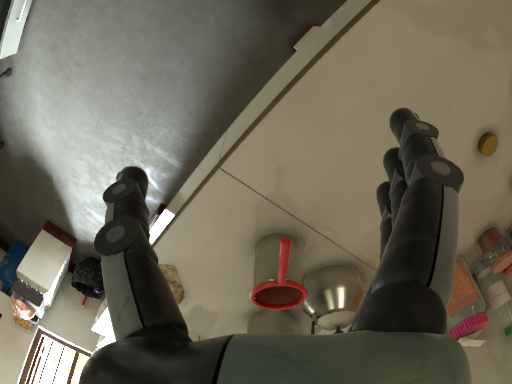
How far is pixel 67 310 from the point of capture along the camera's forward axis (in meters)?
1.731

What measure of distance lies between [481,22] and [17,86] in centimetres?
193.2

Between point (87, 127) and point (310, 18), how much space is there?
1.243m

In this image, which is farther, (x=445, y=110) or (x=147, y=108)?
(x=147, y=108)

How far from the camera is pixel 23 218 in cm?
169.0

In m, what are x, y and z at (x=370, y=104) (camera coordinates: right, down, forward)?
(0.136, -0.104, 0.275)

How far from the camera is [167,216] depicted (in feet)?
1.532

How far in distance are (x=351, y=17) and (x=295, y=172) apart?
0.683ft

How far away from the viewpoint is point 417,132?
88 mm

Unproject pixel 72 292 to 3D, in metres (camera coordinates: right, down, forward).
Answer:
(-1.718, 0.941, 1.871)

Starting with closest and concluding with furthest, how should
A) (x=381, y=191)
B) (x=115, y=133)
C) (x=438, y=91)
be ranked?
(x=381, y=191) < (x=438, y=91) < (x=115, y=133)

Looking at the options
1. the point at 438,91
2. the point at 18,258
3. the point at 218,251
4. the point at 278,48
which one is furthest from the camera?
the point at 18,258

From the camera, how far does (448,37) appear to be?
0.209 m

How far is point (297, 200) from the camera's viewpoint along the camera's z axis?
14.51 inches

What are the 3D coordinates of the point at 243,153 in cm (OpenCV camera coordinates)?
(-1.6, -4.8, 32.3)

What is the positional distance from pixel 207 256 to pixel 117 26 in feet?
3.586

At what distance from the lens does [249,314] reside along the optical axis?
0.605 meters

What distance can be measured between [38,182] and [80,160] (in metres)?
0.553

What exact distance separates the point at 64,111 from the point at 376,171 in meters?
1.521

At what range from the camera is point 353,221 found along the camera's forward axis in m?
0.394

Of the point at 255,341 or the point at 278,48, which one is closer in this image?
the point at 255,341

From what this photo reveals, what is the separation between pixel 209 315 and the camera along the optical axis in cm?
61.9

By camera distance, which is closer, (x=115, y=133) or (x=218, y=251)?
(x=218, y=251)
